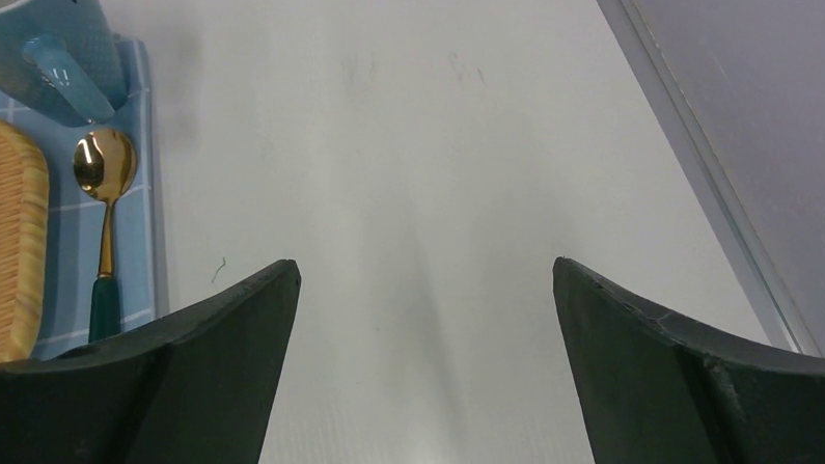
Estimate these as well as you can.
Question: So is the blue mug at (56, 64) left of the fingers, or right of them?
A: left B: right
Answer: A: left

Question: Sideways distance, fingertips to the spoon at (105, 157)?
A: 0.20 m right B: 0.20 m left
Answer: B: 0.20 m left

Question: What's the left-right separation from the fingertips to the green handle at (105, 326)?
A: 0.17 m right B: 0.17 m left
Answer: B: 0.17 m left

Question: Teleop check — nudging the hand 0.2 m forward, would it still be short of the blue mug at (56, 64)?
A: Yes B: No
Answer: B: No

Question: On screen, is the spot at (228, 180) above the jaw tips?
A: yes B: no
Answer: A: yes

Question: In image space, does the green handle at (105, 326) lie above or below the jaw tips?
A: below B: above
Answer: A: below

